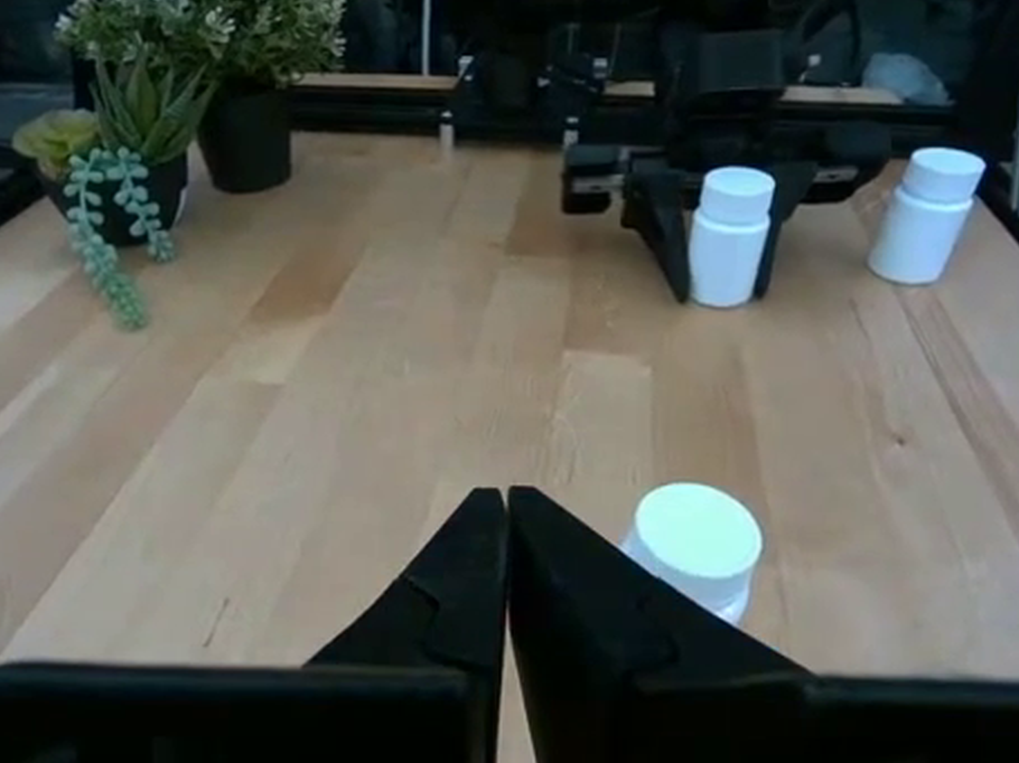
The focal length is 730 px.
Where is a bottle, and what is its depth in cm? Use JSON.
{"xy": [737, 189], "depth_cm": 39.1}
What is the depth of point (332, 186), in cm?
58.2
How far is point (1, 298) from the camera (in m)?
0.467
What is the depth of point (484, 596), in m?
0.070
